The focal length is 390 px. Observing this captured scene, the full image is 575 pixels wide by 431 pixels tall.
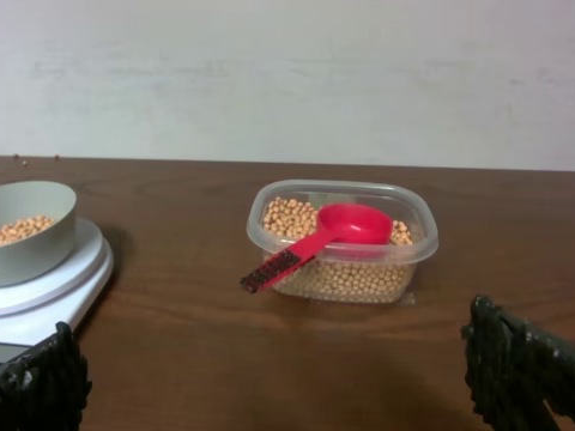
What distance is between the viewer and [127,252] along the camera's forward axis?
0.413 meters

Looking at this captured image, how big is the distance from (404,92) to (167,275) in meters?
0.412

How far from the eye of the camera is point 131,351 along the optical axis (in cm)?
30.1

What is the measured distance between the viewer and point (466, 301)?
0.362 metres

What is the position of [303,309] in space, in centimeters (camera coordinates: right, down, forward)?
(1.4, 8.4, 34.8)

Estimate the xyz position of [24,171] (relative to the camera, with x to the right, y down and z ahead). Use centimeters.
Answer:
(-41.8, -7.0, 58.6)

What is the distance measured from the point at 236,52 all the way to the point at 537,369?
0.550 metres

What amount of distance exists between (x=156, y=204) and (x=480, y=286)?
0.386m

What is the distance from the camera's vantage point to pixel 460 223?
480 mm

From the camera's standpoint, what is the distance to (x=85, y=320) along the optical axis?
0.326 m

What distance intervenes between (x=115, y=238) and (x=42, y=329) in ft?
0.520

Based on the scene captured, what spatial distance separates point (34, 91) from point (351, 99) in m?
0.493

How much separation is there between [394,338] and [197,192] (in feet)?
1.080

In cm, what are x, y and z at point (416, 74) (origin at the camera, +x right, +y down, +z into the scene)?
(17.8, -19.6, 55.0)

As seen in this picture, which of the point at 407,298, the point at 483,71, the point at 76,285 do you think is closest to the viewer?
the point at 76,285

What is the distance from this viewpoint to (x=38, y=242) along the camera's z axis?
29.4 centimetres

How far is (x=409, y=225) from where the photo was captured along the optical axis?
1.212 feet

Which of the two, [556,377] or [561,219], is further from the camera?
[561,219]

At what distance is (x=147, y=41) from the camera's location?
54.0 cm

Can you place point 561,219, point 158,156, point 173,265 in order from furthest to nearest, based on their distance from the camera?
point 158,156 > point 561,219 > point 173,265

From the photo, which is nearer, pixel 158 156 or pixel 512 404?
pixel 512 404

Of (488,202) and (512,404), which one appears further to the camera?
(488,202)

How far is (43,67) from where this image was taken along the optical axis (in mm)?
563
